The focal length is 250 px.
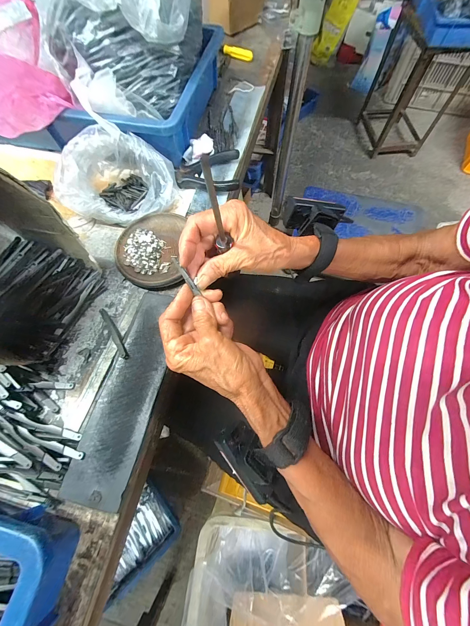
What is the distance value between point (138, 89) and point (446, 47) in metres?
1.160

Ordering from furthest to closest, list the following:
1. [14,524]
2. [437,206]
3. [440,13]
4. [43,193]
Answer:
[437,206]
[440,13]
[43,193]
[14,524]

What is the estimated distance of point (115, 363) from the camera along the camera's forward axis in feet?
0.897

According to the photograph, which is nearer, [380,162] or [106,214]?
[106,214]

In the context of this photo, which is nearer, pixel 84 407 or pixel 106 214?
pixel 84 407

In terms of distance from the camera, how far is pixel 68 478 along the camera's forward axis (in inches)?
9.17

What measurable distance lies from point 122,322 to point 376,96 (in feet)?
6.806

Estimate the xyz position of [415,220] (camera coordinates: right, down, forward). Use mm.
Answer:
(723, -371, 1005)

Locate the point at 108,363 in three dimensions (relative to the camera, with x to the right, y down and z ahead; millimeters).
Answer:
(-144, 58, 284)

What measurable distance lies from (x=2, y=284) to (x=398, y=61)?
2.059 metres

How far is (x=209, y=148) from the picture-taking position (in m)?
0.406

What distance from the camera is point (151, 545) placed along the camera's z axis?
67.6 cm

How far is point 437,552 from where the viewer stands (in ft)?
0.559

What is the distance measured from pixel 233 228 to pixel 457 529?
0.271 metres

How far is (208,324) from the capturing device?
227 mm

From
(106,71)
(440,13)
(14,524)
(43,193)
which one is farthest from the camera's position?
(440,13)

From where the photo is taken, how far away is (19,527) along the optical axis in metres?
0.170

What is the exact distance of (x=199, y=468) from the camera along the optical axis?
825 millimetres

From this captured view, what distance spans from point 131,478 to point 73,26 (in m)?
0.548

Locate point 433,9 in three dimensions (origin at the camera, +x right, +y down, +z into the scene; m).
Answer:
(0.661, -1.012, 0.834)

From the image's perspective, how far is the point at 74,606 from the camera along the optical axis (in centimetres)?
20.5

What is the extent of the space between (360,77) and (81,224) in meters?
1.951

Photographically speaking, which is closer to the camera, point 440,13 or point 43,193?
point 43,193
